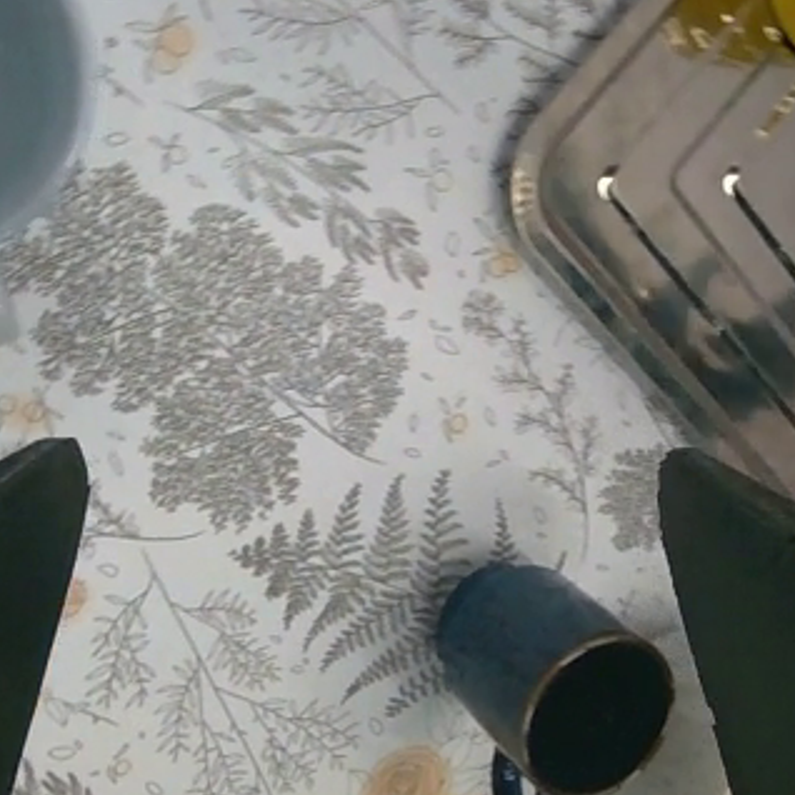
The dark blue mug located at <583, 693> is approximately 6.9 cm in width.
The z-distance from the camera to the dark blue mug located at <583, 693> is 37.7 cm.
